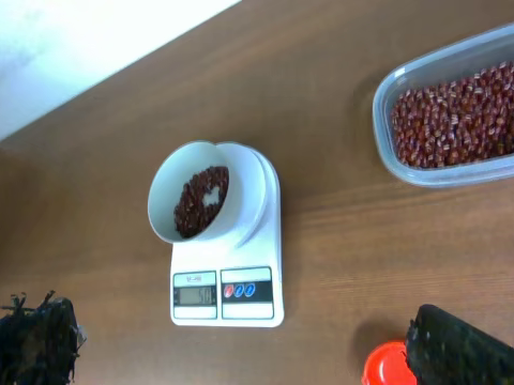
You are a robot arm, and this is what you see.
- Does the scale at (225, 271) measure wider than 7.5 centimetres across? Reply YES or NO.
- YES
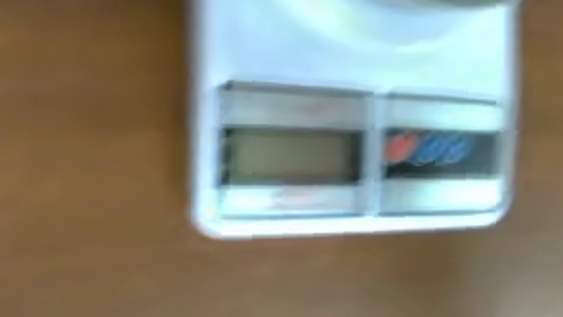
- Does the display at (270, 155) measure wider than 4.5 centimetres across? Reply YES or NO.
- NO
